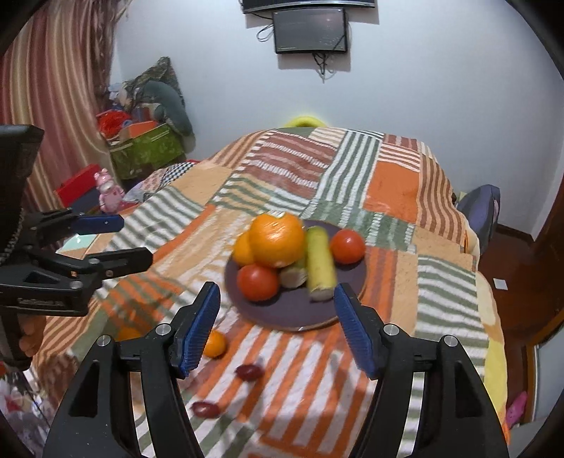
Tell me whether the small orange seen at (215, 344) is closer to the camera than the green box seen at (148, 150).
yes
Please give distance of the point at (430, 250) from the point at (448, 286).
~7.1 cm
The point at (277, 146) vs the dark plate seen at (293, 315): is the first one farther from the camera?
yes
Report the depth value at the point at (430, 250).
~28.4 cm
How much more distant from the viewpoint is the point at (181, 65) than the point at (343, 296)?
~99.1 cm
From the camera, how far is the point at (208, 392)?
~16.9 cm
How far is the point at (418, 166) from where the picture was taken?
~44.9 cm
